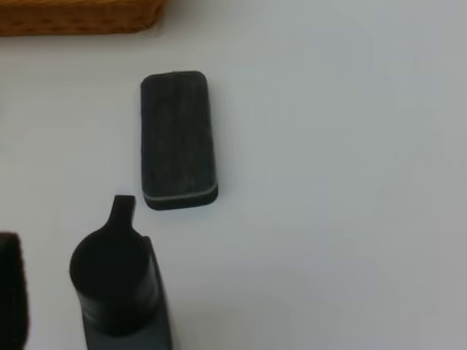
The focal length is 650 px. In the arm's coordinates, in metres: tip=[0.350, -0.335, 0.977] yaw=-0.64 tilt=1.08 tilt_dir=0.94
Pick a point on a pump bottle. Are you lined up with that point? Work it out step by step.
Pump bottle: at (118, 274)
Where the gripper would land if it went straight down: below the image
Offset right in the image: about -0.051 m
Offset up in the image: about 0.055 m
Image right, in the arm's axes = (cos(yaw), sin(yaw)) = (cos(-0.64), sin(-0.64)) = (0.802, -0.597)
Image up, in the arm's axes = (-sin(yaw), cos(yaw)) = (0.597, 0.802)
Move = offset right * image right + offset up * image up = -0.051 * (0.802, -0.597) + 0.055 * (0.597, 0.802) = (-0.008, 0.075) m
New position = tip + move = (0.350, -0.335) + (-0.008, 0.075) = (0.342, -0.260) m
Distance to move = sqrt((-0.008)^2 + 0.075^2) = 0.075 m
Lined up (within 0.02 m)? 0.075 >= 0.02, so no
